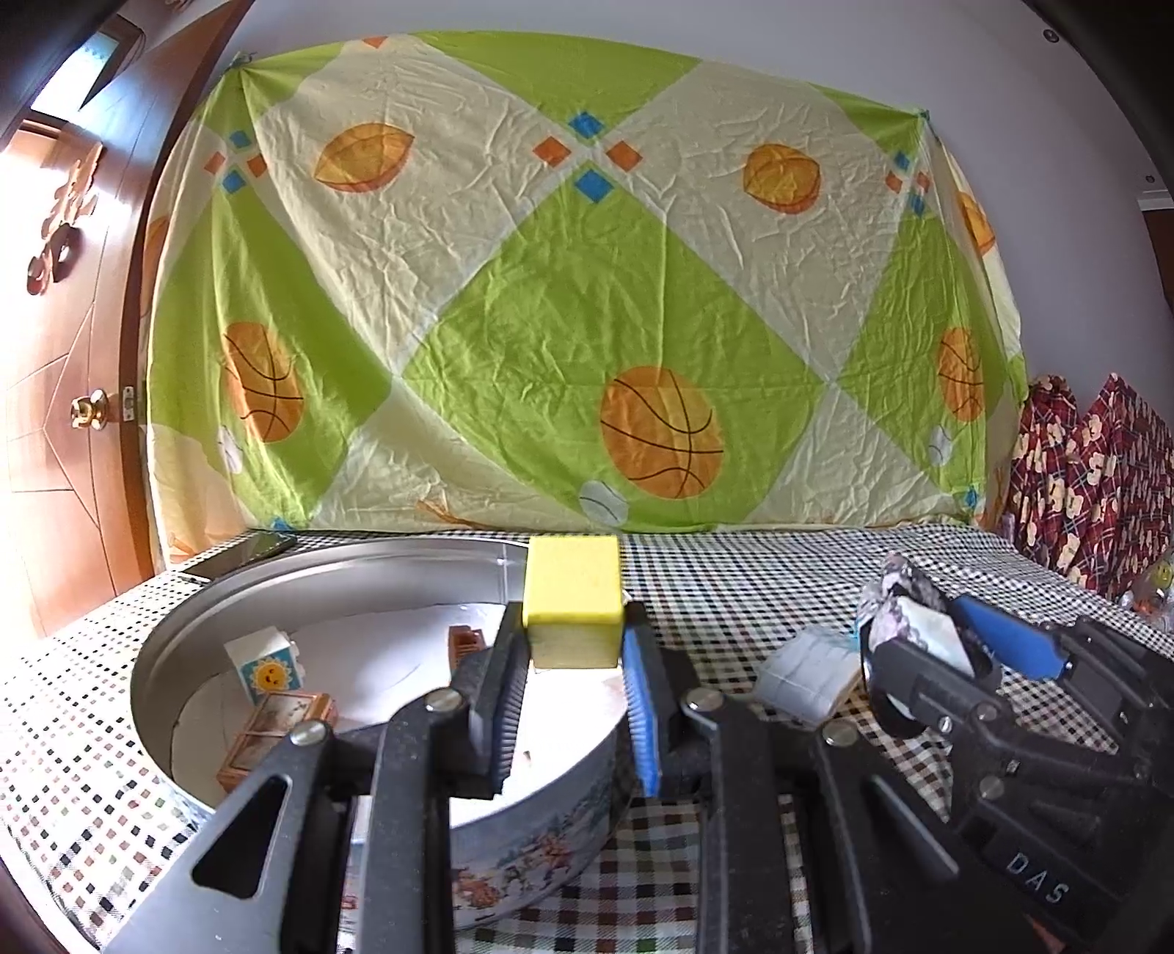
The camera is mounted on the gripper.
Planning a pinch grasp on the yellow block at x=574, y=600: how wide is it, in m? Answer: About 0.025 m across.
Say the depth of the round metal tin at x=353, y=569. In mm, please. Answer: It's 312 mm away.
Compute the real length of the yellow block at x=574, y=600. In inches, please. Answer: I make the yellow block at x=574, y=600 about 1.4 in.
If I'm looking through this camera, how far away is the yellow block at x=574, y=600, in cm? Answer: It's roughly 10.8 cm from the lens.
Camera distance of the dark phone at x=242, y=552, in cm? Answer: Around 42.6 cm.
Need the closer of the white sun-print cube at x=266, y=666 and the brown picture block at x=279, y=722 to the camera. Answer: Should be the brown picture block.
